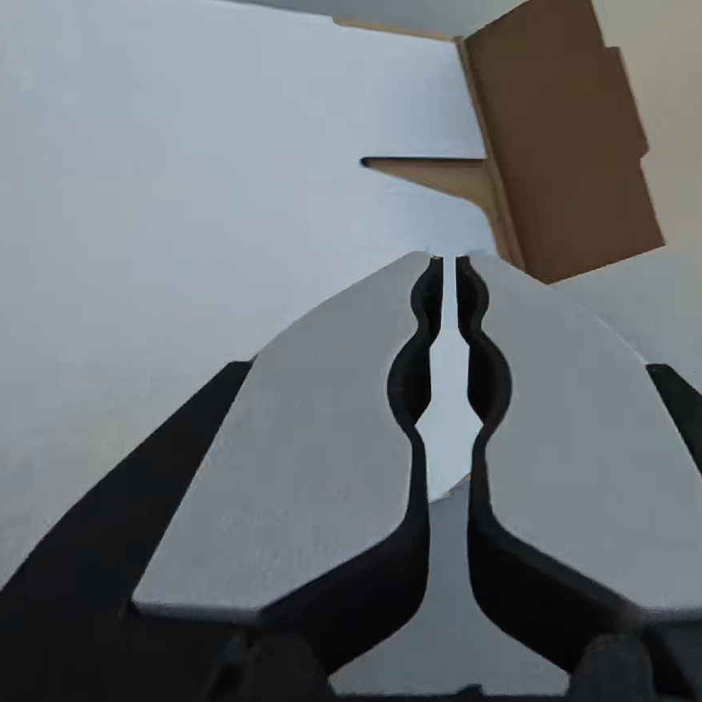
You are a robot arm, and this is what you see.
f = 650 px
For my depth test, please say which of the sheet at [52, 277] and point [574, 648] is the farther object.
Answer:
the sheet at [52, 277]
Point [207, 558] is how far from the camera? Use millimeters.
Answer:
73 millimeters
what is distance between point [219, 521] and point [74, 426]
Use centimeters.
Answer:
9.3 centimeters
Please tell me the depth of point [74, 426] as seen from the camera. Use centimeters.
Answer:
15.8 centimeters
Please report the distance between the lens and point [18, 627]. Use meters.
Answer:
0.070 meters
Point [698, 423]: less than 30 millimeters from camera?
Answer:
no
